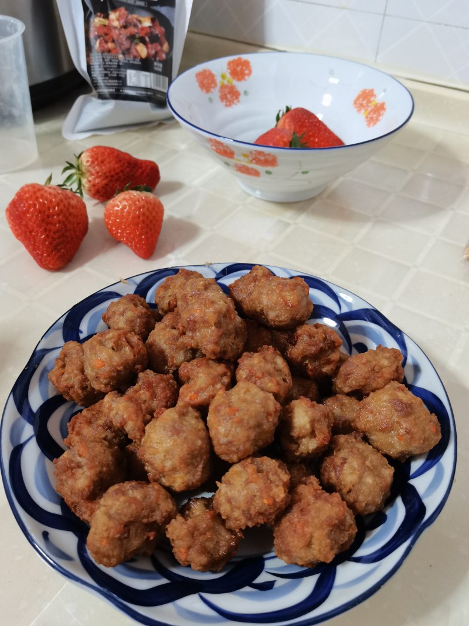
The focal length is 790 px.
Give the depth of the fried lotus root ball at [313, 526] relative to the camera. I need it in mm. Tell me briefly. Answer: The depth is 324 mm.
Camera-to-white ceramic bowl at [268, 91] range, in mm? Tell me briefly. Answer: Roughly 567 mm from the viewpoint.
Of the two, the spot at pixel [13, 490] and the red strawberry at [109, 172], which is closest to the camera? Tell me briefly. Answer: The spot at pixel [13, 490] is closer.
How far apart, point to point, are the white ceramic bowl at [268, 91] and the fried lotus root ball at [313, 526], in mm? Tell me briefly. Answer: 347 mm or so.
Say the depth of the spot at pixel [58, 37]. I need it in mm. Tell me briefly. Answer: I'd say 581 mm.
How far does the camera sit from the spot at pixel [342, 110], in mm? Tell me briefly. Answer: It's roughly 551 mm from the lens.
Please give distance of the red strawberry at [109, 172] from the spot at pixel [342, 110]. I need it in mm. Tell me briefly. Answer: Best guess: 170 mm.
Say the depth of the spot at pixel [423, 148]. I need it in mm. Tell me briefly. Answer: Around 583 mm.
